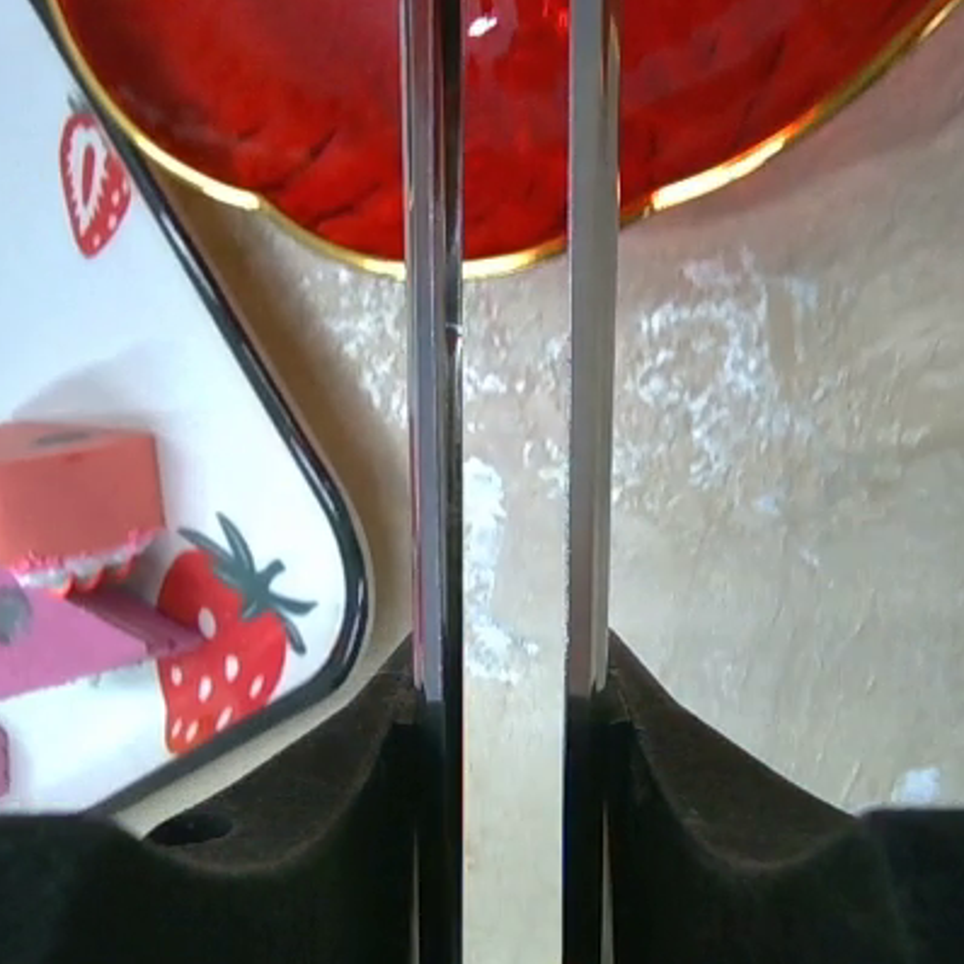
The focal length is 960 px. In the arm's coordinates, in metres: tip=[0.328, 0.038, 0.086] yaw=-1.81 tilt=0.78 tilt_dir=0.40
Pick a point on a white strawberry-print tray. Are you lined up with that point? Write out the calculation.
White strawberry-print tray: pixel (15, 274)
Where the gripper would land if lowered straight down: (684, 532)
Offset right in the image: about -0.217 m
Offset up in the image: about 0.054 m
Image right, in the arm's axes = (cos(yaw), sin(yaw)) = (cos(-1.81), sin(-1.81)) = (-0.237, -0.972)
Image up, in the arm's axes = (-sin(yaw), cos(yaw)) = (0.972, -0.237)
Move = offset right * image right + offset up * image up = -0.217 * (-0.237, -0.972) + 0.054 * (0.972, -0.237) = (0.104, 0.198) m
Goal = tip + move = (0.328, 0.038) + (0.104, 0.198) = (0.432, 0.236) m
Length of the move = sqrt(0.104^2 + 0.198^2) = 0.224 m
Lined up (within 0.02 m)? 0.224 >= 0.02, so no
